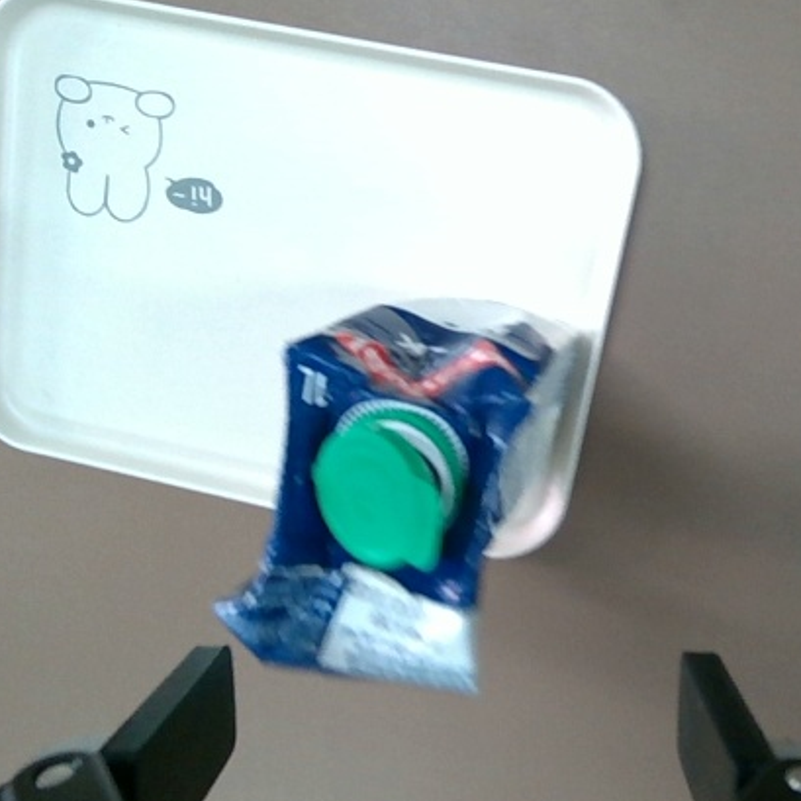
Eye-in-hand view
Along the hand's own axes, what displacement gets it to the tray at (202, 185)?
Left: 5 inches, up: 5 inches, forward: 8 inches

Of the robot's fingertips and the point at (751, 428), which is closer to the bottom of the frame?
The robot's fingertips

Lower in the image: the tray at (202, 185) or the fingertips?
The fingertips

